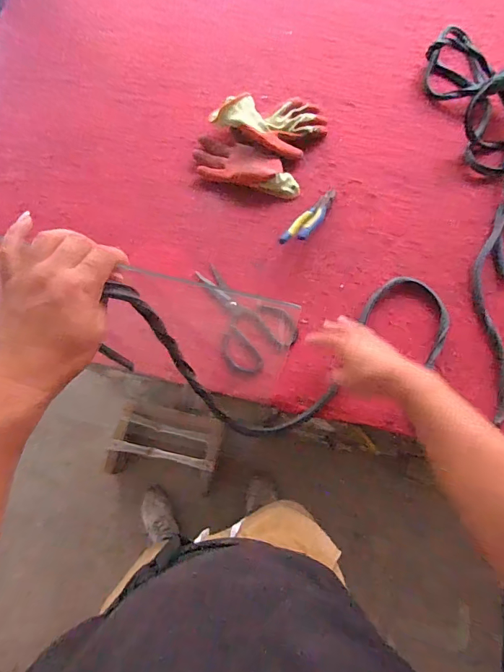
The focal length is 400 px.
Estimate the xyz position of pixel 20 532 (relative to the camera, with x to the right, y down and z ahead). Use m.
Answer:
(-0.795, 0.674, 1.391)

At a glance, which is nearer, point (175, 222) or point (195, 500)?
point (175, 222)

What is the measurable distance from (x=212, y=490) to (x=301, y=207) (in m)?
1.037

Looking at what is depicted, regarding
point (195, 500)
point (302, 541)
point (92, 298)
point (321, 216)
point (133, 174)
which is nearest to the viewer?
point (92, 298)

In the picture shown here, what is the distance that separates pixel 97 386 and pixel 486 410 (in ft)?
4.183

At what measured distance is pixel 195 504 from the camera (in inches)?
54.74

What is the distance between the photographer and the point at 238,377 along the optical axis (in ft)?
2.389

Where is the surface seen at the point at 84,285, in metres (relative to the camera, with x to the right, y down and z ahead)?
(-0.153, -0.046, 0.371)

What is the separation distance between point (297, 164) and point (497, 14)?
63.5cm

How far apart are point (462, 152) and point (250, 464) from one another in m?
1.140

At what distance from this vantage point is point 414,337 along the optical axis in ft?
2.449

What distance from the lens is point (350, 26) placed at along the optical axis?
96.7 cm

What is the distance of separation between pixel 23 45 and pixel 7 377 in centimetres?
94.4

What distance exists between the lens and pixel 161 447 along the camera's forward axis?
142.9 centimetres

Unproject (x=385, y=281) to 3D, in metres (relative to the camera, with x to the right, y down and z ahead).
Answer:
(0.252, -0.102, 0.761)

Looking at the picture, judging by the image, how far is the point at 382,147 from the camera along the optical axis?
33.80 inches

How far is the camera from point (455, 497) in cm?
42.8

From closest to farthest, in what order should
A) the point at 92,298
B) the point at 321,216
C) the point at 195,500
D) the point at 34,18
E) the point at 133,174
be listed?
the point at 92,298 < the point at 321,216 < the point at 133,174 < the point at 34,18 < the point at 195,500

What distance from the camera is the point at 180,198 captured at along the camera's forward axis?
0.825 metres

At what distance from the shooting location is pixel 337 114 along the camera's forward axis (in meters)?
0.872

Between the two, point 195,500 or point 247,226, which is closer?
point 247,226

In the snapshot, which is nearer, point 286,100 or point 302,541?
point 302,541

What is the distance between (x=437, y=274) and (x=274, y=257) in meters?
0.308
